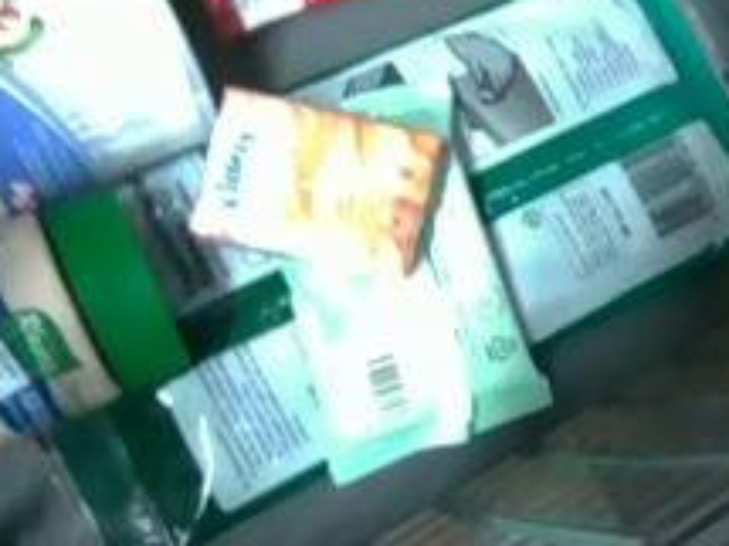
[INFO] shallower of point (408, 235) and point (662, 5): point (408, 235)
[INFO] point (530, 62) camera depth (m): 0.448
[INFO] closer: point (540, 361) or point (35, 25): point (35, 25)
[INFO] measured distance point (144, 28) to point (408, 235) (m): 0.106
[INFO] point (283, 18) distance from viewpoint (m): 0.449
